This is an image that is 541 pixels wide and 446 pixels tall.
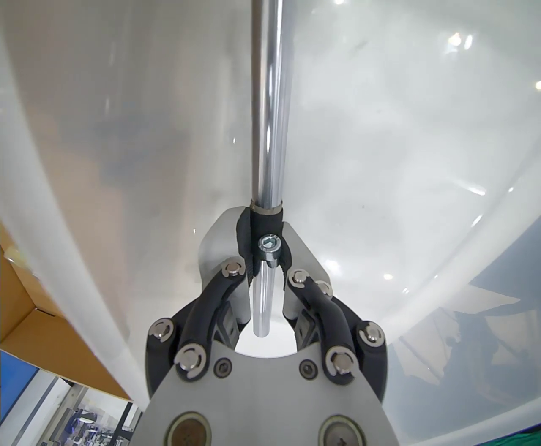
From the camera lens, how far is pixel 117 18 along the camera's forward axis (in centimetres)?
8.7

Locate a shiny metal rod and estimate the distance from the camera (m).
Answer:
(269, 126), 0.085 m

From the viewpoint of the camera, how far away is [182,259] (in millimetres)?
175

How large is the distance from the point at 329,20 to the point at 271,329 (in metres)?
0.248

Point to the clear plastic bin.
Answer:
[401, 148]

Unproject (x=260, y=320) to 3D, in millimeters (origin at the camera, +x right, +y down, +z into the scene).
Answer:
(-2, 72, 156)

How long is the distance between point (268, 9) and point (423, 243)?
0.524ft

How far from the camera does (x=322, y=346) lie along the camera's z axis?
6.4cm

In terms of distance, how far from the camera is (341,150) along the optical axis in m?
0.114

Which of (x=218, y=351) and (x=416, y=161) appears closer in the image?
(x=218, y=351)

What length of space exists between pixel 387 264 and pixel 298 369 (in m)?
0.129

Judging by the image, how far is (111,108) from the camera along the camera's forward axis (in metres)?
0.114

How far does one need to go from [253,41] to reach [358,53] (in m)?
0.053

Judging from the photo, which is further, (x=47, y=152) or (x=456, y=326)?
(x=456, y=326)

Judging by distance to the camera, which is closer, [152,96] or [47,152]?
[152,96]

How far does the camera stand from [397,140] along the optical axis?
0.107 meters

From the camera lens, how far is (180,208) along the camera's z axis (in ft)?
0.487

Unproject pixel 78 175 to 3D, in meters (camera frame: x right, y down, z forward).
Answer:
(-0.134, -0.038, 0.139)

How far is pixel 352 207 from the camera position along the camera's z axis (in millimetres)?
132
